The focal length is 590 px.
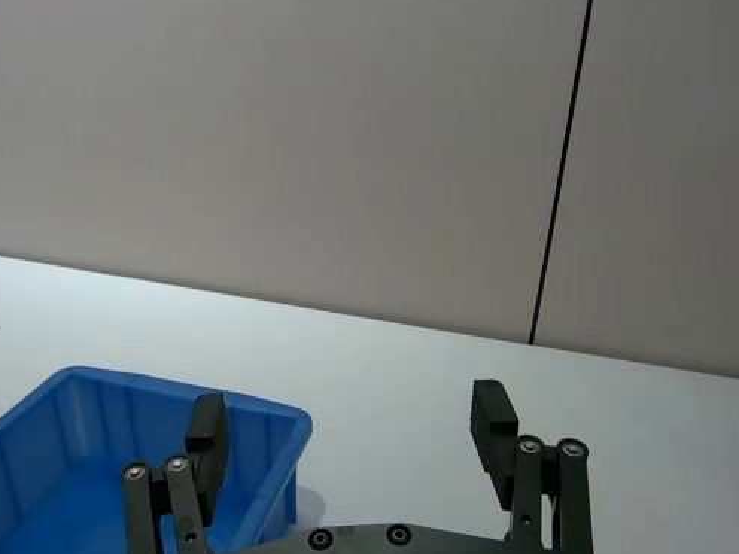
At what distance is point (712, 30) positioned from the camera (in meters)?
0.439

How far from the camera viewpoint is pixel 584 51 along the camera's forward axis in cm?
46.9

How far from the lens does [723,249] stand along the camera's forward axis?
50.0 cm

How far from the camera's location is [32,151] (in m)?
0.631

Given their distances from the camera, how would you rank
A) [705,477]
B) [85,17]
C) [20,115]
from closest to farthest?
1. [705,477]
2. [85,17]
3. [20,115]

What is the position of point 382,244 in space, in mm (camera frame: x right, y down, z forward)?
(12, -32, 581)

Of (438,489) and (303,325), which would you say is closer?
(438,489)

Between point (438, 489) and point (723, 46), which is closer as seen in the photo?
point (438, 489)

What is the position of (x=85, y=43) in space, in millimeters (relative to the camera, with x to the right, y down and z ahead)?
(-285, -235, 562)

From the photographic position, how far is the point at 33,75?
589 mm

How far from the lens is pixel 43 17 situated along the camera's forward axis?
55.9 centimetres

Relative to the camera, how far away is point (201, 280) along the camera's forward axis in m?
0.653

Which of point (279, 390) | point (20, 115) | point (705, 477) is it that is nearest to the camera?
point (705, 477)

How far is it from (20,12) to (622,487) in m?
0.686

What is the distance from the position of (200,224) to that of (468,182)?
0.942ft

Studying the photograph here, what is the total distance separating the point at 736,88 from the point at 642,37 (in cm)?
7.9

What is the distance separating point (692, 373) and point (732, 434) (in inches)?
3.19

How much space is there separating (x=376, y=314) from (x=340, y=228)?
0.327ft

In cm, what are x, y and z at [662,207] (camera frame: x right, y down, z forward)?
(24.3, -5.8, 50.0)

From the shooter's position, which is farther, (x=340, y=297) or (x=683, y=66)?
(x=340, y=297)

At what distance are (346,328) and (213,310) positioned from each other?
0.142 metres

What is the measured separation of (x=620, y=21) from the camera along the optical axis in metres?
0.453

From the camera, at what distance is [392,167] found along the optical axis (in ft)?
1.794
